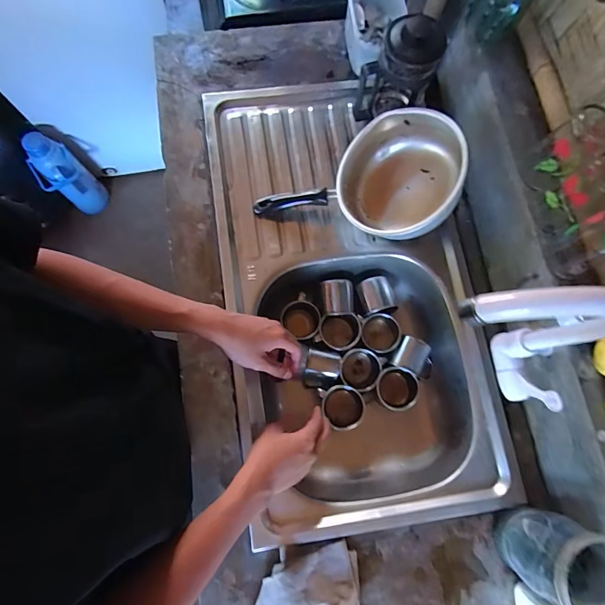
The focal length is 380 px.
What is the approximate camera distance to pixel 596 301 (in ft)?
0.886

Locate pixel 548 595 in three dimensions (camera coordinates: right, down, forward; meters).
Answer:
(0.299, 0.356, 0.450)

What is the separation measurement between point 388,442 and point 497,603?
10.21 inches

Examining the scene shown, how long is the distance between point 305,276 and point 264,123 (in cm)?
29.5

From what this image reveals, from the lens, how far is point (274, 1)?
2.705 feet

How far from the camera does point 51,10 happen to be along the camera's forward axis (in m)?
0.981

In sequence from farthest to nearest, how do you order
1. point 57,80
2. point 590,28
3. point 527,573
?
point 57,80
point 590,28
point 527,573

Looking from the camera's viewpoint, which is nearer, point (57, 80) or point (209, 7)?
point (209, 7)

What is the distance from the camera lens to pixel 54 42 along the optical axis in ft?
3.516

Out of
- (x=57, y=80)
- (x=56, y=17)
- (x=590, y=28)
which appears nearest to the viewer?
(x=590, y=28)

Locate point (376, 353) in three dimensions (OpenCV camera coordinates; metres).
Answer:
(0.129, 0.089, 0.666)

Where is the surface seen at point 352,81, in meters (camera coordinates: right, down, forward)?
(0.091, -0.407, 0.722)

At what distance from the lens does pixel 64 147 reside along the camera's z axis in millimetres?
1408

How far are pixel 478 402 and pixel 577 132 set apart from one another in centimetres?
38.7

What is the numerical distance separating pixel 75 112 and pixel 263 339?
4.196 feet

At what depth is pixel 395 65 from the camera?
55.9 cm

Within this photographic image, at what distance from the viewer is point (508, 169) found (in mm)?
580

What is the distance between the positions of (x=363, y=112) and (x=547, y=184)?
1.073 feet

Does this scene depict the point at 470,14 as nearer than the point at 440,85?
Yes

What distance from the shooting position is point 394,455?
0.658 meters

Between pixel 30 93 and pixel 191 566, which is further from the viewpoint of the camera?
pixel 30 93

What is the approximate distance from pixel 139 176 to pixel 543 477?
1.740m

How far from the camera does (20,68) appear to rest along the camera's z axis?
3.741 feet
